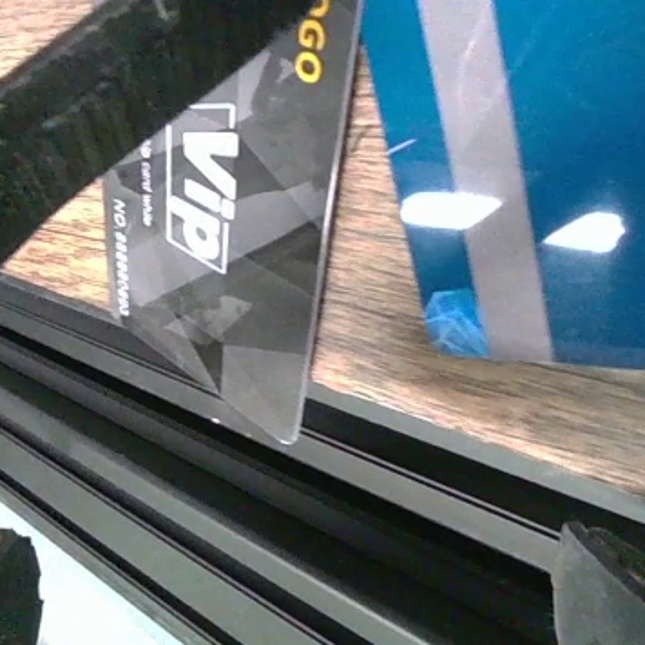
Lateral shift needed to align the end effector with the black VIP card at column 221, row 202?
With respect to the gripper tips, the lateral displacement of the black VIP card at column 221, row 202 is 1.2 centimetres to the left.
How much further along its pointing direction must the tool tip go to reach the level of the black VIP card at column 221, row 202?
The approach depth from the fingertips to the black VIP card at column 221, row 202 is about 4.1 centimetres.
